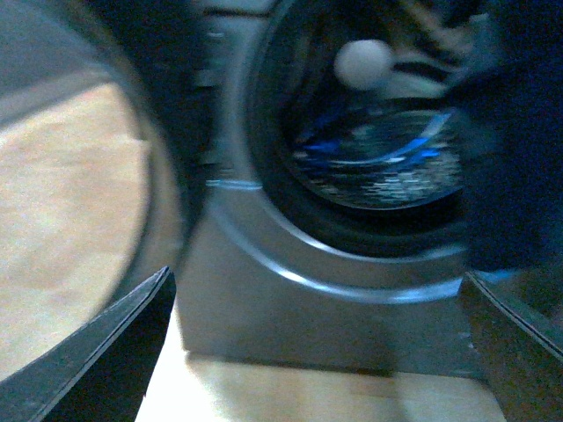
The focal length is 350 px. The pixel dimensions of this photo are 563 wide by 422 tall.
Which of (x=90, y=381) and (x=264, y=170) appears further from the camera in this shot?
(x=264, y=170)

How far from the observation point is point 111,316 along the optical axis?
7.6 cm

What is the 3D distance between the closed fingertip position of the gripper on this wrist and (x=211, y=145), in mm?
311

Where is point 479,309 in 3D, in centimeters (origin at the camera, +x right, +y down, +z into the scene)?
(5.1, 2.4, 8.9)

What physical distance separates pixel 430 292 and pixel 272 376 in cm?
32.4

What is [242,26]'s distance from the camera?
1.134ft

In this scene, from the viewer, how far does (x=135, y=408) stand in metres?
0.082

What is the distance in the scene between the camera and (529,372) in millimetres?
75

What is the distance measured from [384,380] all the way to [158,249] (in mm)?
526

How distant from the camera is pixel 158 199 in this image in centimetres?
28.0

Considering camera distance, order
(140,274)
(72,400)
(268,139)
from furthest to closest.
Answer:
(268,139) → (140,274) → (72,400)

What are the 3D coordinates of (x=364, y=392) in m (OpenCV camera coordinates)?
(0.149, 0.316, 0.623)

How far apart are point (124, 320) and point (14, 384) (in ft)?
0.067

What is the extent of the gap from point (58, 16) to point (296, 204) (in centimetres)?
33.7

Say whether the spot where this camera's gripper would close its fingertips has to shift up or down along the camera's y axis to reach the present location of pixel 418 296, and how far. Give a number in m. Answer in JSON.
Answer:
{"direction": "down", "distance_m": 0.103}

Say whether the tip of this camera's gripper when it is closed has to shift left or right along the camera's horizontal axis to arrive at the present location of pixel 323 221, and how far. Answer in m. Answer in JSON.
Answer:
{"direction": "right", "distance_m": 0.049}

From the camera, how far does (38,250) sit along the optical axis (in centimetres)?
87.5

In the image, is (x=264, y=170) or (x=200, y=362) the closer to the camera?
(x=264, y=170)

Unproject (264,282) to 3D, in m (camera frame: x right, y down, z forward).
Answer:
(-0.026, 0.102, 0.535)

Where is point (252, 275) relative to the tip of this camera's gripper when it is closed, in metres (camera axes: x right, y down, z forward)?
(-0.054, 0.071, 0.427)

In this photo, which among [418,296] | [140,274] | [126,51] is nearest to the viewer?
[126,51]

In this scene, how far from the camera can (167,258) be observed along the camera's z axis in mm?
306

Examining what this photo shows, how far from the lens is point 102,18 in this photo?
0.725 ft

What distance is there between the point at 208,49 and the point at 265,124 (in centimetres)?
10.5

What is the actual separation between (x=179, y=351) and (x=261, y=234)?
34.9cm

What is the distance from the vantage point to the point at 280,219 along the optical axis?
0.476 metres

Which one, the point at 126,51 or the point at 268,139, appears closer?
the point at 126,51
